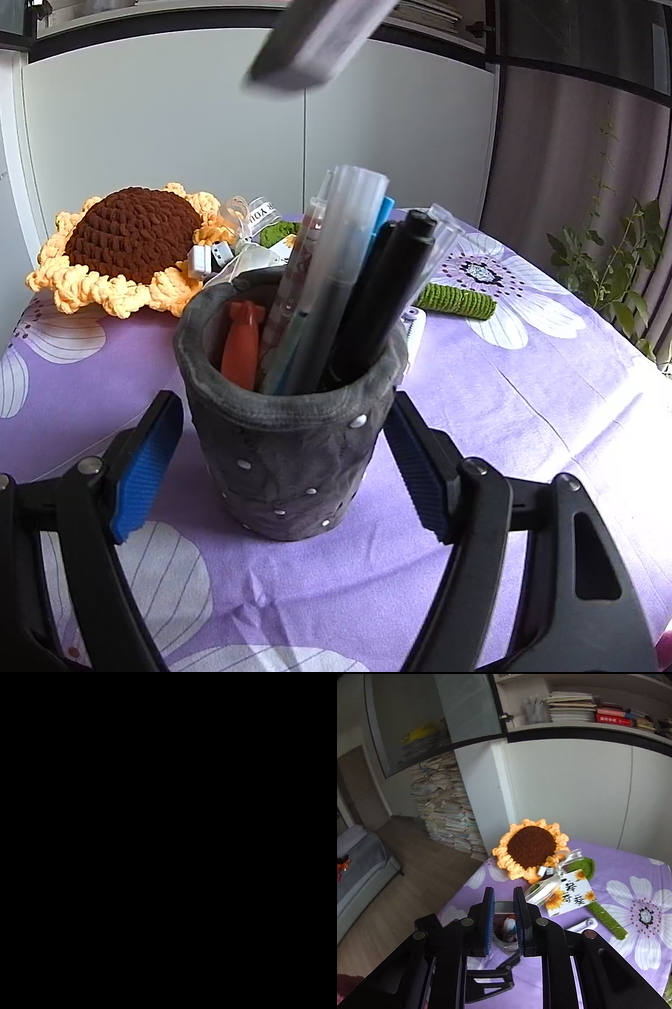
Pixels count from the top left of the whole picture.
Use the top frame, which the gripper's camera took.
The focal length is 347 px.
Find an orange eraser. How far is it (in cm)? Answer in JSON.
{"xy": [242, 344], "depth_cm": 10.0}
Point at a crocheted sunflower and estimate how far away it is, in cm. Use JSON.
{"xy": [129, 249], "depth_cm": 24.8}
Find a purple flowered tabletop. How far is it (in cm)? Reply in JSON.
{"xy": [539, 380], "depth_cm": 20.6}
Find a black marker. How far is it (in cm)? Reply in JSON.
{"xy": [389, 289], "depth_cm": 7.5}
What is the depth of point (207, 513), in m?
0.137
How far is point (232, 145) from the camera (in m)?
0.574
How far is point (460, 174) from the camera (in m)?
0.757
